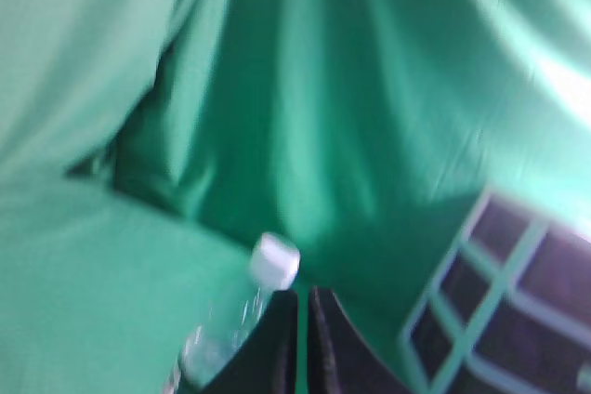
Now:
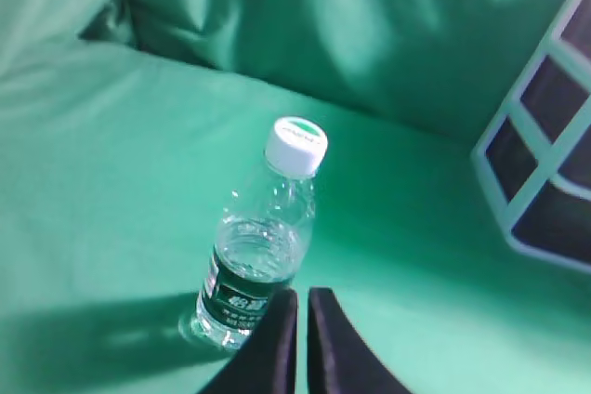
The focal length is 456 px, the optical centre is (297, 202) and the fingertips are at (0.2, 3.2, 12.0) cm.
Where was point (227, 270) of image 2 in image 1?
[188, 382]
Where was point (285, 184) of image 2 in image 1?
[256, 297]
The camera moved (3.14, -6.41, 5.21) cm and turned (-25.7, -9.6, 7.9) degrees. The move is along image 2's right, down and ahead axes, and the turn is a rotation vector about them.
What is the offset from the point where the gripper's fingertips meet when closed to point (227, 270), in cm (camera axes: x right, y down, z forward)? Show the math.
In image 1: (188, 382)
Lens distortion: small
Corrected for the turn = (188, 382) rotated by (25.7, 9.6, -7.9) degrees = (282, 174)
Shift in y = 174 − 270 = -96 px
Pixels from centre = 174 − 202 = -28 px
Depth = (focal length × move down − pixels from centre × move ahead) / shift = (456 × (-6.41) − (-28) × 5.21) / (-96) = (-2922.96 − (-145.88)) / (-96) = -2777.08 / (-96) = 28.9 cm
Right of the camera = (x − centre x) × depth / focal length = (227 − 297) × 28.9 / 456 = -4.4 cm
Down from the camera = (y − centre y) × depth / focal length = (270 − 202) × 28.9 / 456 = 4.3 cm
Offset = (right, down, depth) − fingertips = (-4.4, 4.3, 28.9) − (0.2, 3.2, 12.0) = (-4.6, 1.1, 16.9) cm
Would the fingertips close on that exact spot? no
